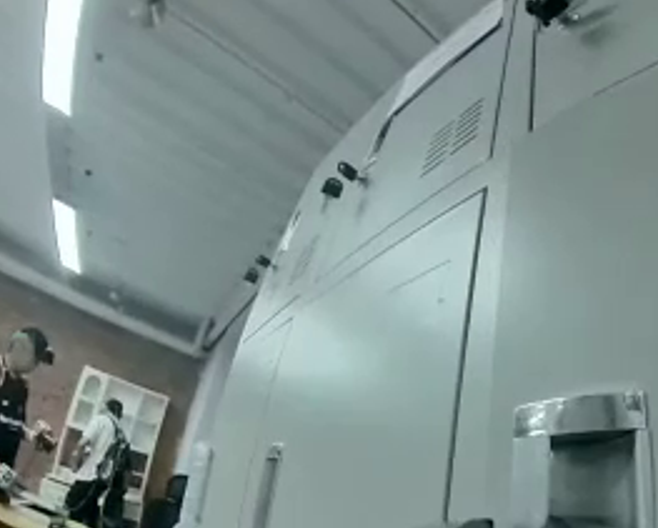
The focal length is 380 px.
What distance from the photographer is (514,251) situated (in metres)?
0.159

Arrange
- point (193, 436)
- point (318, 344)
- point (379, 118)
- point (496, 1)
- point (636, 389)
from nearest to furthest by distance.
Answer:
1. point (636, 389)
2. point (318, 344)
3. point (496, 1)
4. point (379, 118)
5. point (193, 436)

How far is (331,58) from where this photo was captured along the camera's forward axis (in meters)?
1.780

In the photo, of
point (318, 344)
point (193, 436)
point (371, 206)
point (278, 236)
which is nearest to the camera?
point (318, 344)

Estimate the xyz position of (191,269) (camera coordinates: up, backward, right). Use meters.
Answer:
(-0.025, -3.852, -1.286)

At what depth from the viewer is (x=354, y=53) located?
5.656 ft

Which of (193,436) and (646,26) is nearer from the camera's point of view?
(646,26)

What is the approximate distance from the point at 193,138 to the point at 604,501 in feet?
8.786

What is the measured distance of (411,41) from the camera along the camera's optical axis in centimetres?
157.6

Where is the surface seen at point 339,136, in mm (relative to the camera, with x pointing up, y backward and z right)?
(678, -2128, 28)

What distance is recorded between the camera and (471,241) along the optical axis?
0.638 ft

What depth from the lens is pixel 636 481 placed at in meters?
0.069

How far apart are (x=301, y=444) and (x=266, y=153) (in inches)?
90.35

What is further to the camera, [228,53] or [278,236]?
[278,236]

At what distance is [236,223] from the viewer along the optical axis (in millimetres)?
3072

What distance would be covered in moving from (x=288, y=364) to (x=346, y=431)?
16.6cm

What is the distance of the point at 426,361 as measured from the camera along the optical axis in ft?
0.578

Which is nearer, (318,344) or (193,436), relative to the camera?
(318,344)

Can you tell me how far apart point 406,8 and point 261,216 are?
1747 millimetres

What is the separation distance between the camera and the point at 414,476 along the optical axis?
144 mm

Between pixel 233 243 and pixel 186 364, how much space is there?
2.057 m

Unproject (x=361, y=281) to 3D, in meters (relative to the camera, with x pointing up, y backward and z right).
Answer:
(-0.013, -0.306, 0.025)

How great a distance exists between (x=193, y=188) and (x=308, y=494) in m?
2.863
